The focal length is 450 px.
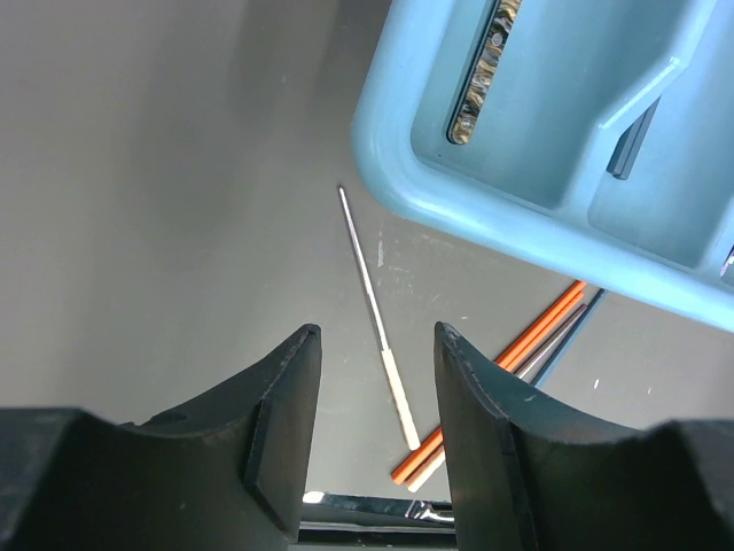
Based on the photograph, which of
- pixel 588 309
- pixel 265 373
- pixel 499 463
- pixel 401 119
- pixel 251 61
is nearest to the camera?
pixel 499 463

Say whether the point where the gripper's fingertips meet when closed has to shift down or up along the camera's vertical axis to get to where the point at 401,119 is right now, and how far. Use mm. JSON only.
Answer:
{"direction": "up", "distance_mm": 73}

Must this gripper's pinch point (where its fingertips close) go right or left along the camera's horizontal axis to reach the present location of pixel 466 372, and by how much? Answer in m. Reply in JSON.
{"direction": "right", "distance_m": 0.020}

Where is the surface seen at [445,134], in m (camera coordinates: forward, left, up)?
(0.252, -0.041, 0.080)

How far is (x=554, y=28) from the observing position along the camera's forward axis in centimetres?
25.4

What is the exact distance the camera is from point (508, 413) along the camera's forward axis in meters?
0.076

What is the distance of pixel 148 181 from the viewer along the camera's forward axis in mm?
216

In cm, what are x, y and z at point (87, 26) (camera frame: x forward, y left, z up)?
(19.1, 12.3, 10.8)

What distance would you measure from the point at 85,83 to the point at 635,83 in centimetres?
27.3

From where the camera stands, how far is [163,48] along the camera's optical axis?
20.2 centimetres

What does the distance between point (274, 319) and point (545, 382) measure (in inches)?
8.28

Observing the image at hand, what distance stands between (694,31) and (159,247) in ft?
0.939

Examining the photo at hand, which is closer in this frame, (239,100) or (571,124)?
(239,100)

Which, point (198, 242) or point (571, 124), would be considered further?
point (571, 124)

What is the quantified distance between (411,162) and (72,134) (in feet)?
0.515

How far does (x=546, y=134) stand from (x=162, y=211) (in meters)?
0.221

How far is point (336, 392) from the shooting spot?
0.282 meters

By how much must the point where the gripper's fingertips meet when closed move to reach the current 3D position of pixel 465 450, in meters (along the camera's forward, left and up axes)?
(-0.053, -0.019, -0.019)

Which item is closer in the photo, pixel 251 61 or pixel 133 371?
pixel 251 61

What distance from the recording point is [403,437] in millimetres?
309

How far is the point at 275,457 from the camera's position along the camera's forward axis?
8.8 centimetres

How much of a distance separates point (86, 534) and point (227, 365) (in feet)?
0.745

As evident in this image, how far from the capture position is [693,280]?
23.0 cm

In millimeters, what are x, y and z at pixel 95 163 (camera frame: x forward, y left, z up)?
(207, 129, 53)

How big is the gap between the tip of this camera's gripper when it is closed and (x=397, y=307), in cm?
12.9

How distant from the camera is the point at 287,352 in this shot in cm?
11.5

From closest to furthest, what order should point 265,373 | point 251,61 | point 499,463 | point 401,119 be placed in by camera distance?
1. point 499,463
2. point 265,373
3. point 401,119
4. point 251,61
